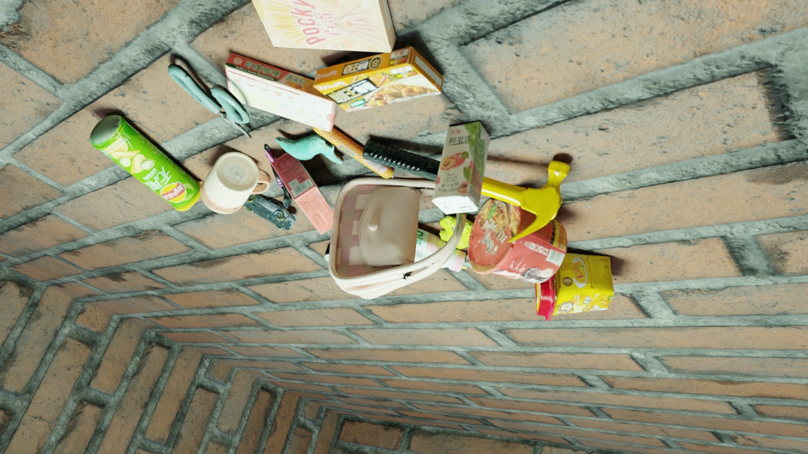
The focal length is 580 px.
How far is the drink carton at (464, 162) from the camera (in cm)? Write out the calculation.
Edges: (469, 122), (453, 214)
True size across the line of sight: about 12.6 cm
Apparent size = sqrt((469 - 453)^2 + (214 - 122)^2) = 93 px
Distance = focal length * true size / apparent size = 580 * 12.6 / 93 = 78.6 cm
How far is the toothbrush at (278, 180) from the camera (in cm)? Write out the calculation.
Edges: (267, 144), (289, 208)
True size across the line of sight: about 12.3 cm
Apparent size = sqrt((289 - 267)^2 + (208 - 144)^2) = 68 px
Distance = focal length * true size / apparent size = 580 * 12.3 / 68 = 104.9 cm
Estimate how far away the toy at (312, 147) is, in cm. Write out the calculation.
Edges: (275, 141), (334, 146)
True size across the line of sight: about 9.5 cm
Apparent size = sqrt((334 - 275)^2 + (146 - 141)^2) = 59 px
Distance = focal length * true size / apparent size = 580 * 9.5 / 59 = 93.4 cm
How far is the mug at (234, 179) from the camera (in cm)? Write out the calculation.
Edges: (207, 206), (255, 161)
True size across the line of sight: about 12.0 cm
Apparent size = sqrt((255 - 207)^2 + (206 - 161)^2) = 66 px
Distance = focal length * true size / apparent size = 580 * 12.0 / 66 = 105.5 cm
